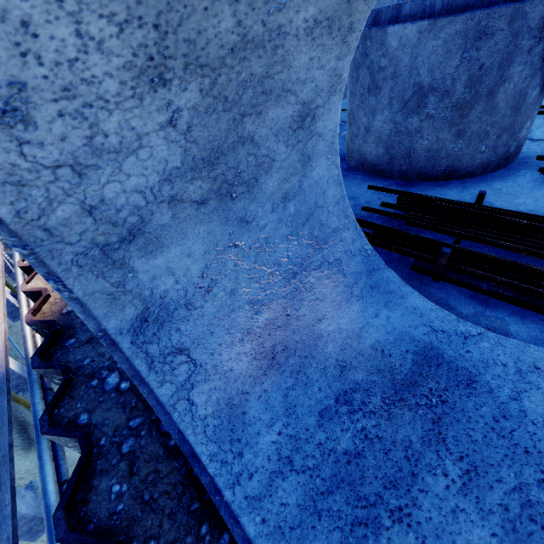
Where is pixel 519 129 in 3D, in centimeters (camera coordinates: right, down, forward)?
(208, -120, 228)

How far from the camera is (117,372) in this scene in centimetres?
156

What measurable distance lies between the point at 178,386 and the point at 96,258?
1.75 ft

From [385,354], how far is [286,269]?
0.58 m

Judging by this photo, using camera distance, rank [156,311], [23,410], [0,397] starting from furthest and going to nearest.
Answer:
[23,410] > [0,397] > [156,311]

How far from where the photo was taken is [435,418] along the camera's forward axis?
1000mm

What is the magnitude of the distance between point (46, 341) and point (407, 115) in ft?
10.5

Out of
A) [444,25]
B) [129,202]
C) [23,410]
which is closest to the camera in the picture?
[129,202]

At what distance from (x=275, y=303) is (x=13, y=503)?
1524 mm

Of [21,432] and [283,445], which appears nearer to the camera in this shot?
[283,445]

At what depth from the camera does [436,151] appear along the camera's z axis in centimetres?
235

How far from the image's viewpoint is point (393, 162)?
2576 mm

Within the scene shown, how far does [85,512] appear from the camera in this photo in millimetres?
1107

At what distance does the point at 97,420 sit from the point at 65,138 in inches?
53.7

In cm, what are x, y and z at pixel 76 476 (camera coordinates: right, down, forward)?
(-84, 88, 117)

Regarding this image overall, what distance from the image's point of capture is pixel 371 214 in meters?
2.28

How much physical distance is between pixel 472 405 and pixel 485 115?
2.26 meters

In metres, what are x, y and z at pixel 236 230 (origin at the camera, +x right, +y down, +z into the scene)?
(-0.14, -0.17, 1.10)

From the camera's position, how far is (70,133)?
0.60 metres

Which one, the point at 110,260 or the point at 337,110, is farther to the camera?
the point at 337,110

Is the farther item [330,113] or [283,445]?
[330,113]

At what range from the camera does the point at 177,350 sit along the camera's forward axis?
1022mm

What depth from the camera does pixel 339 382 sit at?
1.14m
